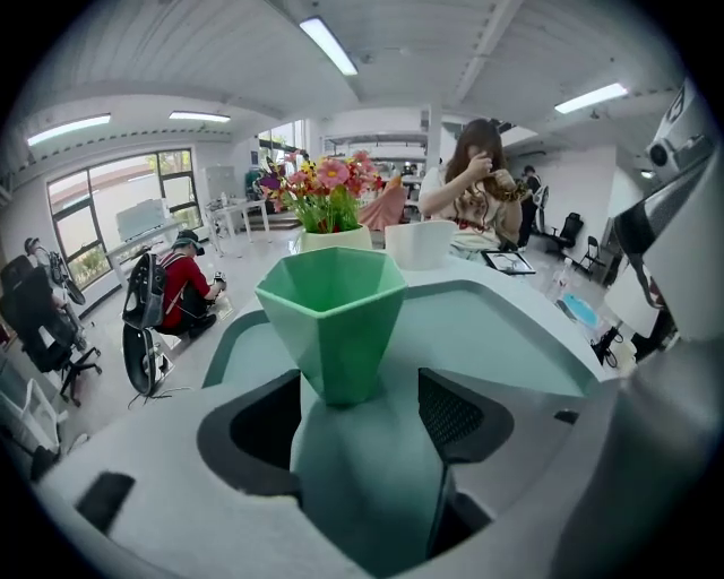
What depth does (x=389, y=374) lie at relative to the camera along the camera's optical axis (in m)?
0.127

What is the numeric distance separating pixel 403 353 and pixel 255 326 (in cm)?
16.2

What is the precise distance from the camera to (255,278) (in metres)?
1.695

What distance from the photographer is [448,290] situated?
0.237 meters

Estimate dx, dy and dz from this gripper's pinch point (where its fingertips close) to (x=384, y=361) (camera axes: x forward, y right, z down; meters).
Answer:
(0.029, 0.010, 0.009)

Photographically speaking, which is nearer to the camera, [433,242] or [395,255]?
[433,242]

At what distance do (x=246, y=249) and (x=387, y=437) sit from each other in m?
3.258

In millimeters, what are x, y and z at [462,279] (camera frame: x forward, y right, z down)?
(240, 152, -12)

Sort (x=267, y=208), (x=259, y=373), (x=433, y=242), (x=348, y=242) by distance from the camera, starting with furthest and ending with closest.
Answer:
(x=267, y=208) > (x=433, y=242) > (x=348, y=242) > (x=259, y=373)

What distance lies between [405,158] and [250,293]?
121.53 inches

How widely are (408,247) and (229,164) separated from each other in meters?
5.522

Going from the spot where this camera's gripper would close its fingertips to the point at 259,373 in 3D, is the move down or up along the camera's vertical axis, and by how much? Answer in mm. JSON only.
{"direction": "down", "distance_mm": 20}

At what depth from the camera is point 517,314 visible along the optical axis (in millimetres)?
171

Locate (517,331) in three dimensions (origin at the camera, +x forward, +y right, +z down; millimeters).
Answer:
(158, 184, 52)

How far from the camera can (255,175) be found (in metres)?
4.124

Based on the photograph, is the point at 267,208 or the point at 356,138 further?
the point at 267,208

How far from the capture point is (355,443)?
8.4 centimetres

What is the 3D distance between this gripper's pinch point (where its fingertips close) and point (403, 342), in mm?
57

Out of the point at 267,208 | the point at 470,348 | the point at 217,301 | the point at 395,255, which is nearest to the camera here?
the point at 470,348

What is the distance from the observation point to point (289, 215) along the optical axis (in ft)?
13.224

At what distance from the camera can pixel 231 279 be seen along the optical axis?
1.669 metres

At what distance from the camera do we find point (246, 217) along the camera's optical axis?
257.7 cm

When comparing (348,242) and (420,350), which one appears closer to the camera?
(420,350)

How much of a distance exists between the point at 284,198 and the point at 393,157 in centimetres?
319.3

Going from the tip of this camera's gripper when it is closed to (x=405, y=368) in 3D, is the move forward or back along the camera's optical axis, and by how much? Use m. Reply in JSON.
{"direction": "forward", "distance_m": 0.023}

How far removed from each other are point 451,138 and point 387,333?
696.5 cm

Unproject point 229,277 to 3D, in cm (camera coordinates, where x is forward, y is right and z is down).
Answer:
(171.7, -157.2, -12.2)
